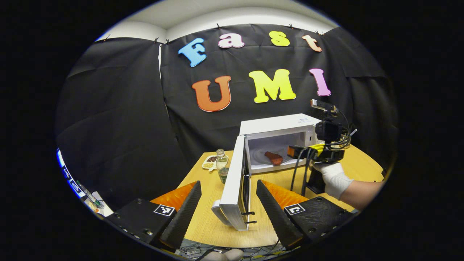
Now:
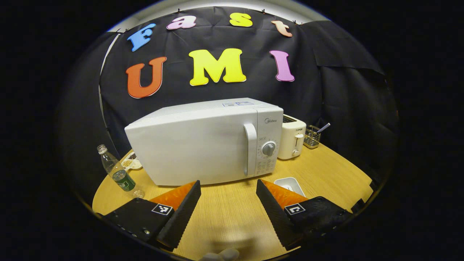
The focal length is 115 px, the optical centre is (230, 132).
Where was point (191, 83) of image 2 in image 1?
[255, 101]
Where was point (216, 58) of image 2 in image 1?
[271, 79]
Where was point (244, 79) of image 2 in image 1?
[294, 96]
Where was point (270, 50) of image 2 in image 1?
[309, 69]
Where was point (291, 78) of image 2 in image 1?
[328, 92]
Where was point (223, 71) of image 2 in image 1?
[278, 91]
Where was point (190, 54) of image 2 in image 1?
[249, 75]
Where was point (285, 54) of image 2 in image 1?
[321, 71]
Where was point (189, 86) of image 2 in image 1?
[253, 103]
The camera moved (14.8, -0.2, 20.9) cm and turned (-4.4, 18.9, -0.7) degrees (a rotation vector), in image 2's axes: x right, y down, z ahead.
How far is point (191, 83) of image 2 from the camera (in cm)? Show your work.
Match in image 1: (255, 101)
Lens distortion: too large to triangulate
Estimated depth ~ 59.0 cm
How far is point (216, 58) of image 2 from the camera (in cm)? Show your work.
Match in image 1: (271, 79)
Lens distortion: too large to triangulate
Estimated depth ~ 57.3 cm
